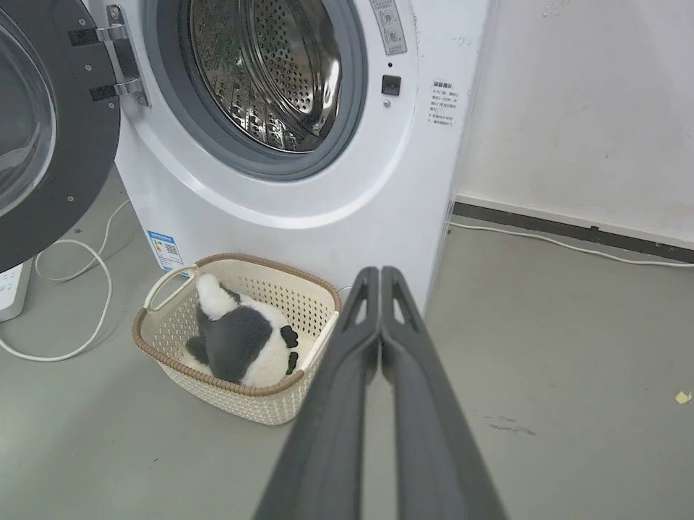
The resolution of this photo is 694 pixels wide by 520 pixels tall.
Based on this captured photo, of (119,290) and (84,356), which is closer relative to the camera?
(84,356)

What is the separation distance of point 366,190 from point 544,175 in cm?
64.5

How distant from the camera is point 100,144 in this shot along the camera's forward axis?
1.817ft

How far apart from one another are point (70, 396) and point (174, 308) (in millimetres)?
239

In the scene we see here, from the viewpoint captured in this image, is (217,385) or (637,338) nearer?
(217,385)

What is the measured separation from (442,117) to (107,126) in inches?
19.64

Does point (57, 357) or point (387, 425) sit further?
point (57, 357)

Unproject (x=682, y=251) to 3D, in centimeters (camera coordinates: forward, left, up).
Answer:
(88.0, -90.9, 2.2)

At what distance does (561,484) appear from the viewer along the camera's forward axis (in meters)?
0.518

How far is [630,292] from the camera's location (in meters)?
0.821

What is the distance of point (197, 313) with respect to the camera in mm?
677

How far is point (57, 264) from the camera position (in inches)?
36.19

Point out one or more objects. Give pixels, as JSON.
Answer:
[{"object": "white cable", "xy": [55, 360]}]

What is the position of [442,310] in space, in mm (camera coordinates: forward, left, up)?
(792, -215, -113)

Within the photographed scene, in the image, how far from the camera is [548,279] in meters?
0.863

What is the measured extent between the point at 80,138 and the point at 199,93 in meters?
0.190

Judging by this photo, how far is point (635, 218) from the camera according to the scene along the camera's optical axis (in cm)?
89.0

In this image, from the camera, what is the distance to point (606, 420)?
0.587m
